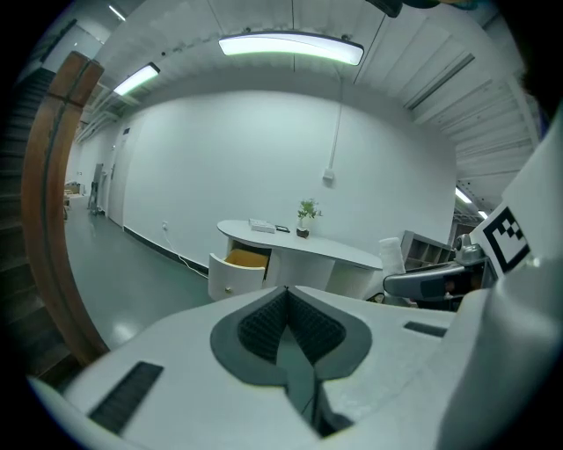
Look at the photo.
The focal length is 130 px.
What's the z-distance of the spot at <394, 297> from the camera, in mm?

Looks like 116 millimeters.

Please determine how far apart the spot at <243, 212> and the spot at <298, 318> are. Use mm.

They're about 1253 millimeters apart.

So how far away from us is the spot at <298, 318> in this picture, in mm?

I'd say 82 millimeters.

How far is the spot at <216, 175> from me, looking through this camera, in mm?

About 1236 millimeters.

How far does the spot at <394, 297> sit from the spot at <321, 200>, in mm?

Best guess: 1144 millimeters.

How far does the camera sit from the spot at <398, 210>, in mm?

1158 millimeters or so.

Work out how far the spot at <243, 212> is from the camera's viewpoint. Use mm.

Around 1255 millimeters.

